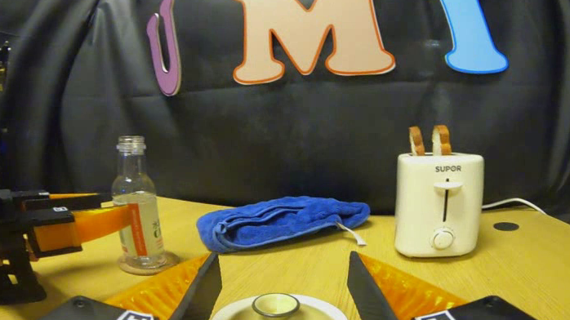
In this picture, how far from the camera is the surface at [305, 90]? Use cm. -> 59.9 cm
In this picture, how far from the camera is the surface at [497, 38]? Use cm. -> 42.3 cm
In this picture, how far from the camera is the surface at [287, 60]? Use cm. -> 59.5 cm
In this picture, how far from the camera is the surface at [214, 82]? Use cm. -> 64.8 cm
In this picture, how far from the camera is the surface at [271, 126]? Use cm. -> 63.7 cm
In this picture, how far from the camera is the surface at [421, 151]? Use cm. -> 41.4 cm
